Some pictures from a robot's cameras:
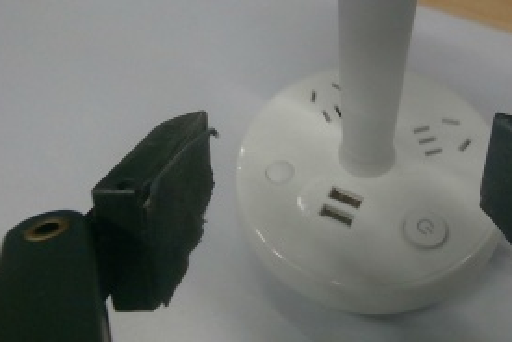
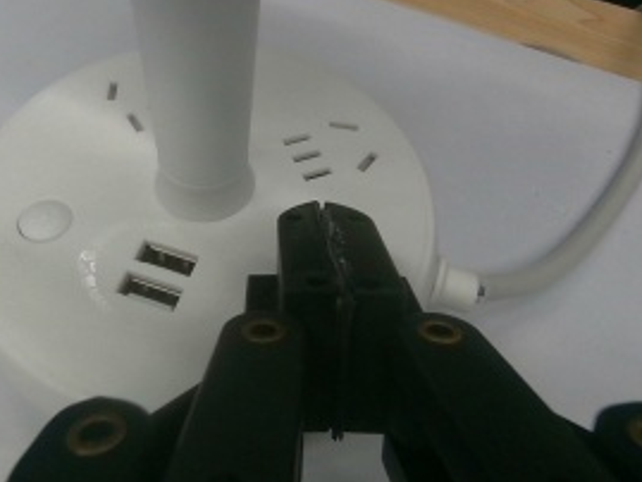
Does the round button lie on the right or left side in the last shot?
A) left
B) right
A)
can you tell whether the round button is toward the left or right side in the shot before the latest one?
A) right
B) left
A)
